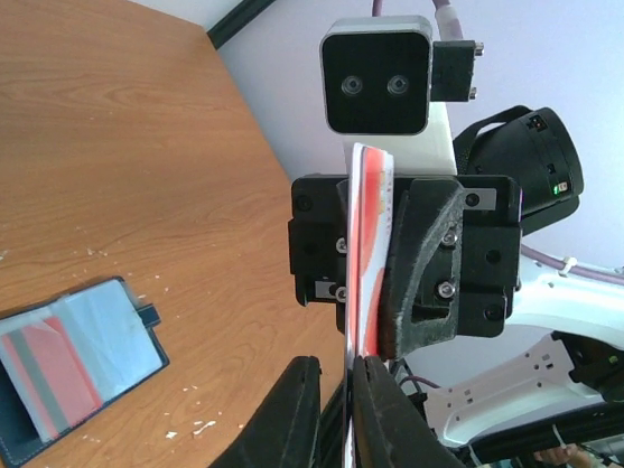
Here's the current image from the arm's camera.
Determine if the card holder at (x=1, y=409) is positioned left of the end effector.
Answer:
Yes.
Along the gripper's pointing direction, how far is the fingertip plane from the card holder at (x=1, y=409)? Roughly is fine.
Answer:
6in.
